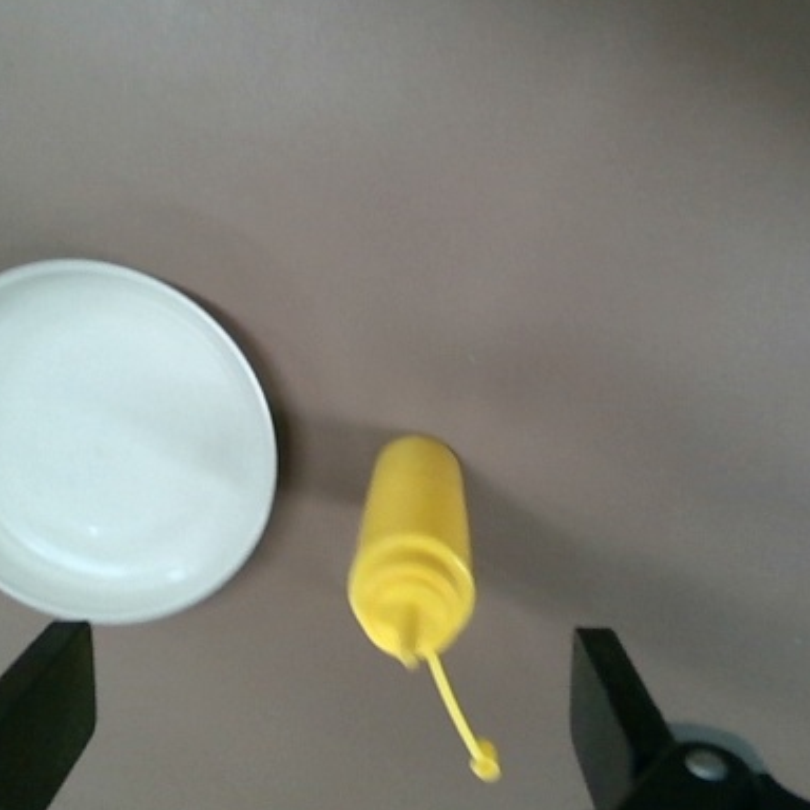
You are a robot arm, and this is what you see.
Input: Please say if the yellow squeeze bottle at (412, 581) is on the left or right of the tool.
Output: For the yellow squeeze bottle at (412, 581), it's right.
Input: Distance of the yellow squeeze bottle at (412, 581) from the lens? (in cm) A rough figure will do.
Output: Somewhere near 30 centimeters.
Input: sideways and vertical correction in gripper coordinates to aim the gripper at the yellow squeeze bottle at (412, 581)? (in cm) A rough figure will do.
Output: Move the gripper 2 centimeters right and 4 centimeters down.
